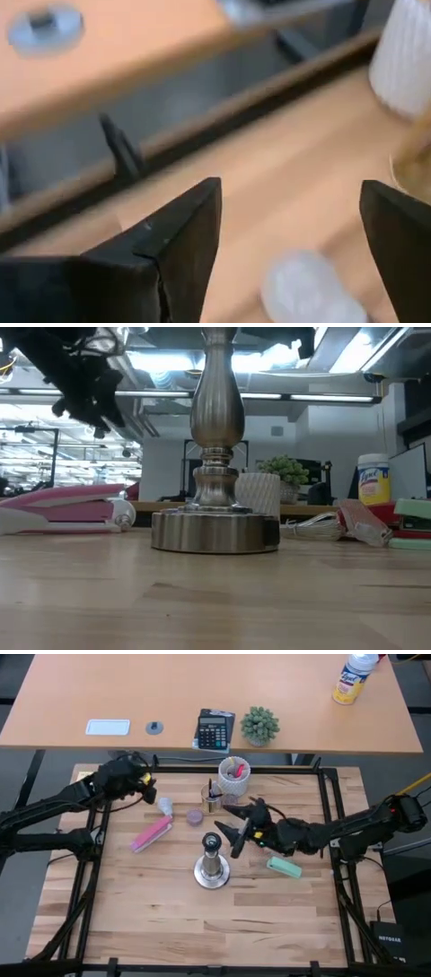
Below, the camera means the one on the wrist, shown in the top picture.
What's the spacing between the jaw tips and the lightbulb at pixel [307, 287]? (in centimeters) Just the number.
14.6
